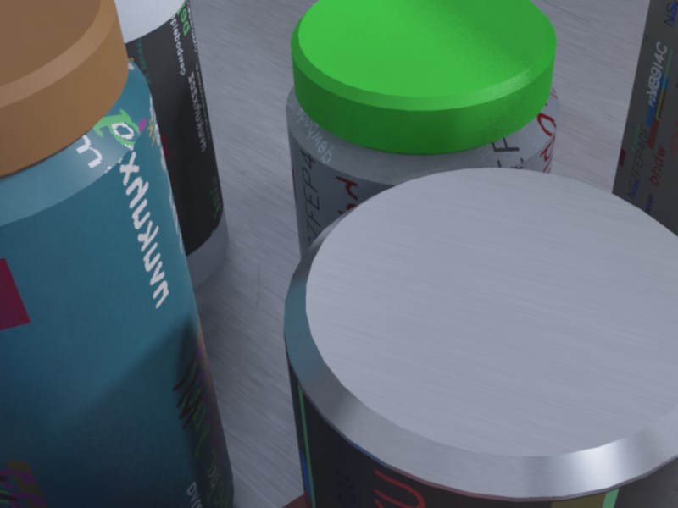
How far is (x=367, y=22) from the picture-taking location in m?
0.214

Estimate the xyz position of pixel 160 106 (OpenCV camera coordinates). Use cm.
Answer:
(-5.1, -4.3, 26.6)

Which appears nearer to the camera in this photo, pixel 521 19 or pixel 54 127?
pixel 54 127

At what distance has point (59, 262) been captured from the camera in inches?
6.01

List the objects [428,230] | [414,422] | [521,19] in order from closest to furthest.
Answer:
[414,422] < [428,230] < [521,19]

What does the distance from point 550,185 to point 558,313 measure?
3.3 cm

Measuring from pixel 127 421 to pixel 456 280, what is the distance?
74 mm

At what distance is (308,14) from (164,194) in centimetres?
6.8

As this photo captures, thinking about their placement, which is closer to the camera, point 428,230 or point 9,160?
point 9,160

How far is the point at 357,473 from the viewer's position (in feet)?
0.464

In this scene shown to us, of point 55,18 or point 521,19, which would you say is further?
point 521,19

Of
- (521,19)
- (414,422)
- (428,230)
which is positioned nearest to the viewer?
(414,422)

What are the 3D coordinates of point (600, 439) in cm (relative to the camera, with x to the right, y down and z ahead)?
(3.7, 2.6, 13.0)

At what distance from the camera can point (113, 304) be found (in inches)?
6.53

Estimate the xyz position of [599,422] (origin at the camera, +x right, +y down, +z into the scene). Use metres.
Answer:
(0.037, 0.024, 0.132)

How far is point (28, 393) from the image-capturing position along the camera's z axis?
6.58 inches

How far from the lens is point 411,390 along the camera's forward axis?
0.138 m

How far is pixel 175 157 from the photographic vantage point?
11.02 inches

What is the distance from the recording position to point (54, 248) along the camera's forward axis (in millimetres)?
150

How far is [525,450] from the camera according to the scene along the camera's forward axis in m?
0.129

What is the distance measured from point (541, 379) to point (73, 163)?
3.19 inches
